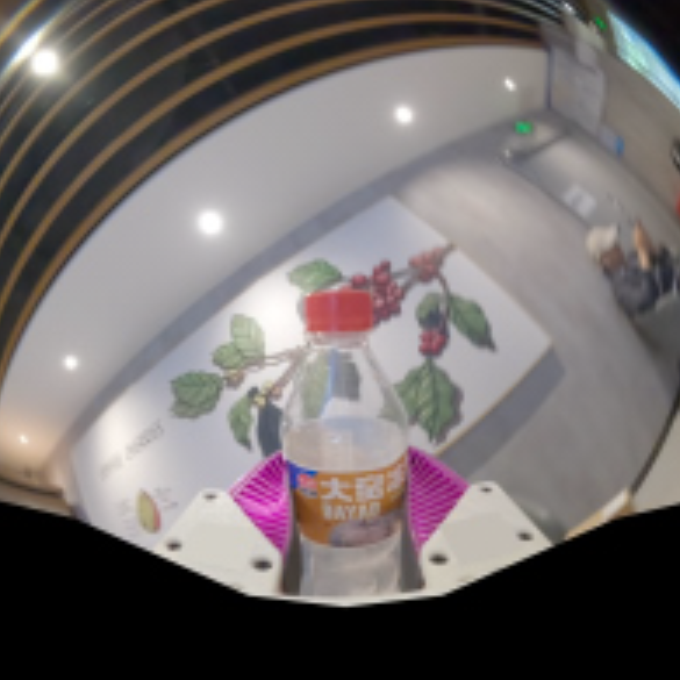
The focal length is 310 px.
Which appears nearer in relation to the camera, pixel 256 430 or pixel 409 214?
pixel 256 430

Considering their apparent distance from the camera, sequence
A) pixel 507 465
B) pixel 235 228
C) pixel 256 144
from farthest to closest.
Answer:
pixel 235 228 > pixel 256 144 > pixel 507 465

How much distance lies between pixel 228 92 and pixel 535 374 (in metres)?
1.92

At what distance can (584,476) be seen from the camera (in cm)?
90.2

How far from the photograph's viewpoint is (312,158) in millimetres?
1475

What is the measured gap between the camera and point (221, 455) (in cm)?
127.0

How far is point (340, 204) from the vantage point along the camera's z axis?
1.72 m

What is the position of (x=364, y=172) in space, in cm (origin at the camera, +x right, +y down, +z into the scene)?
(15.0, -104.6, 170.5)

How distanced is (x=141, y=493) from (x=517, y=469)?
6.188ft

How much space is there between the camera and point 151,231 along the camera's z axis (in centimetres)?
126.7

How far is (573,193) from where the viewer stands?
57.39 inches

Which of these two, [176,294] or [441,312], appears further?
[176,294]

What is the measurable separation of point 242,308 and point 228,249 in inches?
14.50

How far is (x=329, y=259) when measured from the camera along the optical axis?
5.109 feet

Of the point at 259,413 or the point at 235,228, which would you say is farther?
the point at 235,228

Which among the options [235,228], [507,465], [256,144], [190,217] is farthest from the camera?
[235,228]

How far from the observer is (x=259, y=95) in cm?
107.8

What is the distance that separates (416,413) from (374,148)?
1540mm

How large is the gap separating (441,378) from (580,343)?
0.76 meters

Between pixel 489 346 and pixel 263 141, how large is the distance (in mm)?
1465

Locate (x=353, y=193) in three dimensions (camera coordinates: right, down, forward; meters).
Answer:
(0.084, -0.908, 1.743)

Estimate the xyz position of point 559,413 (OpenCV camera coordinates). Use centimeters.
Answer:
(95.5, 33.0, 104.6)

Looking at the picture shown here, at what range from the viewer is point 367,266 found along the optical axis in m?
1.49
